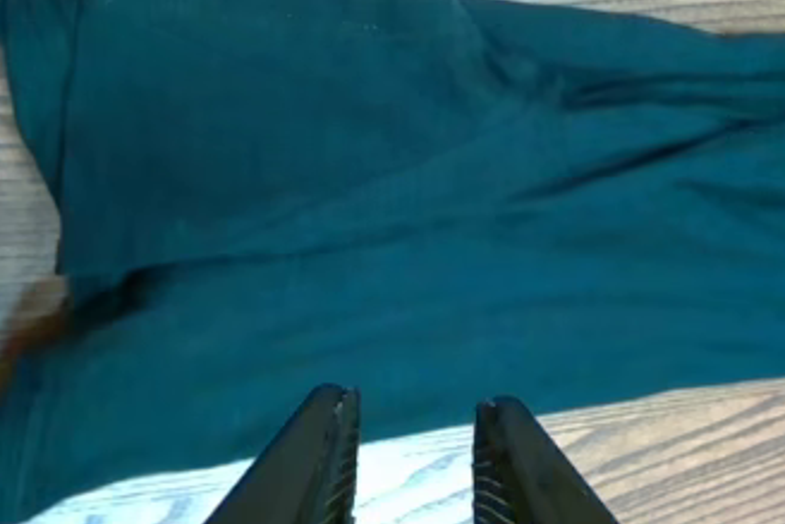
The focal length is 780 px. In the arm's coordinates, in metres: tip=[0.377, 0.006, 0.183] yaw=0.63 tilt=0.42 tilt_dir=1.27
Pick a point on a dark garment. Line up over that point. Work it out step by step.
Dark garment: at (431, 197)
Spot straight below the gripper: (238, 148)
Offset right in the picture ≈ 0.068 m
Offset up in the picture ≈ -0.022 m
Picture right, in the arm's axes = (cos(yaw), sin(yaw)) = (cos(0.63), sin(0.63)) = (0.808, 0.589)
Picture up, in the arm's axes = (-sin(yaw), cos(yaw)) = (-0.589, 0.808)
Move = offset right × picture right + offset up × picture up = 0.068 × (0.808, 0.589) + (-0.022) × (-0.589, 0.808) = (0.068, 0.022) m
Target = tip + move = (0.377, 0.006) + (0.068, 0.022) = (0.445, 0.028) m
Length of the move = √(0.068² + 0.022²) = 0.071 m
Lined up already (within 0.02 m)? 0.071 ≥ 0.02, so no
